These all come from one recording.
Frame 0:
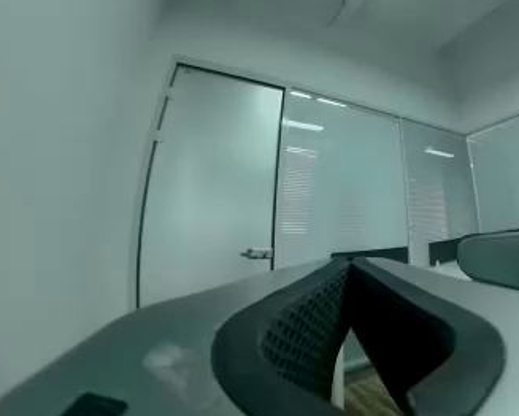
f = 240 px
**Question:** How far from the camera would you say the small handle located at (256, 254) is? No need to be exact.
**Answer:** Measured from the camera, the small handle located at (256, 254) is 1.7 m away.

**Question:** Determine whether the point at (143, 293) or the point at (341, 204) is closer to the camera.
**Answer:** Weighing the point at (143, 293) against the point at (341, 204) for camera distance, the nearer is the point at (143, 293).

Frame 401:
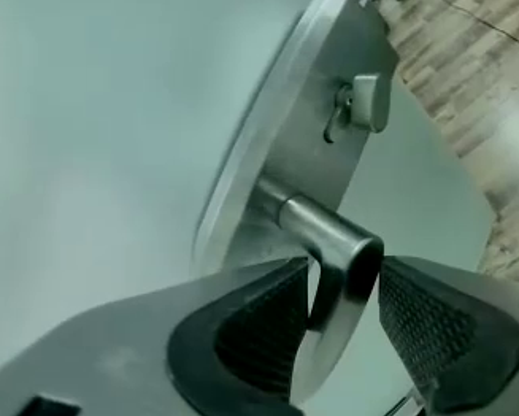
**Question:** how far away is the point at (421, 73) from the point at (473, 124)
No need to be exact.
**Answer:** The actual distance between the point at (473, 124) and the point at (421, 73) is close to 0.5 m.

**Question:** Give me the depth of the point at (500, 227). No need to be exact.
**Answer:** The point at (500, 227) is at a depth of 0.6 m.

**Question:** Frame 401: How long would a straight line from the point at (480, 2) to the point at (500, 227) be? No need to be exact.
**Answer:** The distance of the point at (480, 2) from the point at (500, 227) is about 1.3 m.

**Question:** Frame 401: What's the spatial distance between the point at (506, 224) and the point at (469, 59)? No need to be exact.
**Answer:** Between the point at (506, 224) and the point at (469, 59), the distance is 0.9 m.

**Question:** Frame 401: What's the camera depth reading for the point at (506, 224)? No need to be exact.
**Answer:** The photo places the point at (506, 224) at a depth of 0.6 m.

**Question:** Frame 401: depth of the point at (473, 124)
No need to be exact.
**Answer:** Seen from the camera, the point at (473, 124) lies at a depth of 0.7 m.

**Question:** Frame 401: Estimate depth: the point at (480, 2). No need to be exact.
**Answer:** By my estimate, the point at (480, 2) is 0.6 m from the camera.

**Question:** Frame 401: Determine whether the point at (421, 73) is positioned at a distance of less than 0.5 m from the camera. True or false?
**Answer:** False.

